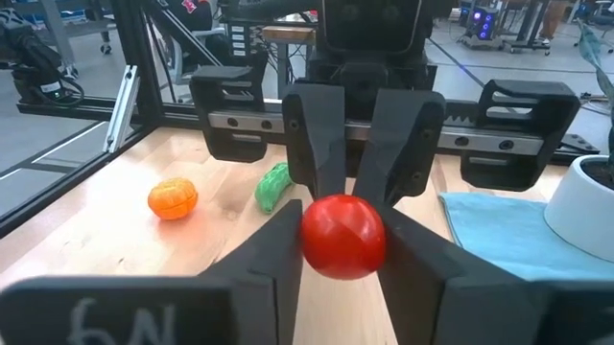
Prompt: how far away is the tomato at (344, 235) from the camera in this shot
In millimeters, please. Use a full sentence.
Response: Looking through the camera, the tomato at (344, 235) is about 85 mm away.

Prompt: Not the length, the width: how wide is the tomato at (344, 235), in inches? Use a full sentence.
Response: The real-world width of the tomato at (344, 235) is close to 0.9 in.

